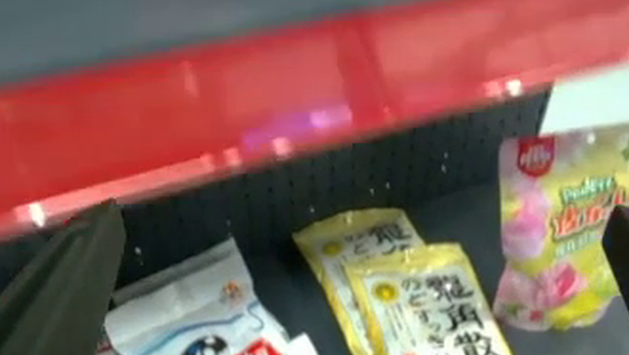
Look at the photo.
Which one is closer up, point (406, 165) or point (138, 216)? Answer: Point (138, 216)
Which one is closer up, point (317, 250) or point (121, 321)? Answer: Point (121, 321)
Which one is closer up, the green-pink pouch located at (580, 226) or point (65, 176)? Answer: Point (65, 176)
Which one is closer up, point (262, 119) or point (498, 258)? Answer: Point (262, 119)
